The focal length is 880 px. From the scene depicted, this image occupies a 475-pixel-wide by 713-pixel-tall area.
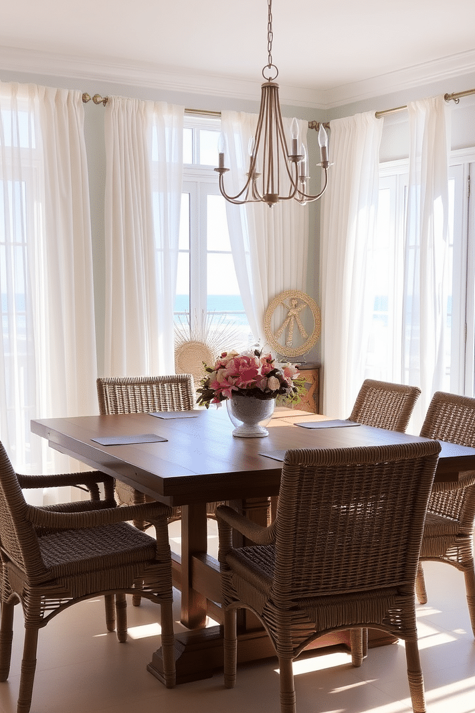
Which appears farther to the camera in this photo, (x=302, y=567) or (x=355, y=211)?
(x=355, y=211)

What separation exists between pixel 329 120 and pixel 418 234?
135 cm

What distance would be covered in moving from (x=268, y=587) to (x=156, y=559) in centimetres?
52

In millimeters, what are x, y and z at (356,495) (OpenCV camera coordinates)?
(342, 399, 2542)

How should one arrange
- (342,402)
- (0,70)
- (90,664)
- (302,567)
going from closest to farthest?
(302,567) < (90,664) < (0,70) < (342,402)

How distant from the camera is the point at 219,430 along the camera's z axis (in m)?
3.69

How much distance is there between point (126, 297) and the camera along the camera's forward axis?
17.6 ft

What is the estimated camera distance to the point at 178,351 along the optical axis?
5733 mm

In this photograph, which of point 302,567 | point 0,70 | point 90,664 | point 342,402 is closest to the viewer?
point 302,567

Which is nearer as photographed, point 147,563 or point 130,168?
point 147,563

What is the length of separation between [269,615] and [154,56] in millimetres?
3717

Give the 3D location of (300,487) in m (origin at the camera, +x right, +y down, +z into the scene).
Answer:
(0.17, 0.36, 2.46)

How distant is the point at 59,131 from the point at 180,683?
329cm

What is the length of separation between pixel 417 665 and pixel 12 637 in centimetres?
142

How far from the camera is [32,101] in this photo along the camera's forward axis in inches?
199

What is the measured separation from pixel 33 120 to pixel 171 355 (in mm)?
1625

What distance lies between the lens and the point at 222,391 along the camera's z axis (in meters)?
3.48

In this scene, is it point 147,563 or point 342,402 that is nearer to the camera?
point 147,563

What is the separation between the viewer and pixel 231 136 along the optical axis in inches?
227

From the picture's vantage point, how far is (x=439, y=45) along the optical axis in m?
5.02

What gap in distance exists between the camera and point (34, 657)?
283 cm

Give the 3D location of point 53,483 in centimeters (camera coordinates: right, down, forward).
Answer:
(-75, 52, 357)

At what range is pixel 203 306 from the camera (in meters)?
5.90
